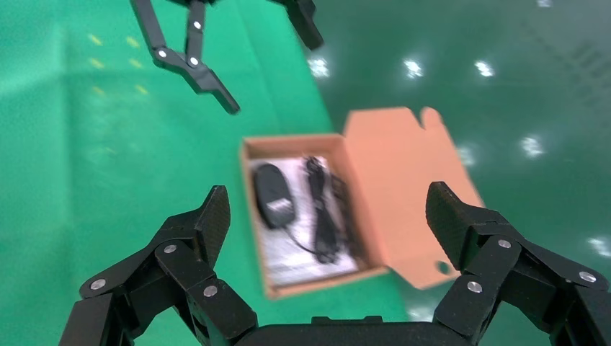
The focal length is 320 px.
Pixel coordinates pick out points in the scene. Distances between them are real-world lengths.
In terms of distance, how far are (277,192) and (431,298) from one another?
313 millimetres

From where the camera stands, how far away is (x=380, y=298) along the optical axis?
49.7 cm

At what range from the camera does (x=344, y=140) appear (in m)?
0.56

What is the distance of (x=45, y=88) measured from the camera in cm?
47.3

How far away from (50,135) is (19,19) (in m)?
0.23

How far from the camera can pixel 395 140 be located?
1.921 ft

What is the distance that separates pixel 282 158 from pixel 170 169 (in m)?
0.18

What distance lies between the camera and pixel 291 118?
614 mm

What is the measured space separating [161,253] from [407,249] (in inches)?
17.72

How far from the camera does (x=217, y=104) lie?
1.865 ft

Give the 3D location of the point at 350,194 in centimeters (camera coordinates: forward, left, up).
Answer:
(54.3, -7.4, -3.1)

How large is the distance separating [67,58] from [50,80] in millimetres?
51

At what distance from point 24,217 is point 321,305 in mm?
406

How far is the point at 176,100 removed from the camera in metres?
0.54

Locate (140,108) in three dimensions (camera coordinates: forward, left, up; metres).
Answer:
(0.512, 0.273, 0.112)

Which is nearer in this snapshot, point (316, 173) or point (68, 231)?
point (68, 231)

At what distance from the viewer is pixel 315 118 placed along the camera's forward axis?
63.6 cm

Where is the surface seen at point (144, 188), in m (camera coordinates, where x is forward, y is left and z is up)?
(0.457, 0.238, -0.017)

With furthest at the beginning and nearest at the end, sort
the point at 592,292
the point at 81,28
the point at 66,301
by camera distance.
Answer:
1. the point at 81,28
2. the point at 66,301
3. the point at 592,292

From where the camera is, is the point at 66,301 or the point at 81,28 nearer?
the point at 66,301

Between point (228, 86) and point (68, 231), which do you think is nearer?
point (68, 231)

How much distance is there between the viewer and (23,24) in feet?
1.66

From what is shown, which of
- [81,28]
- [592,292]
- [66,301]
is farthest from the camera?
[81,28]
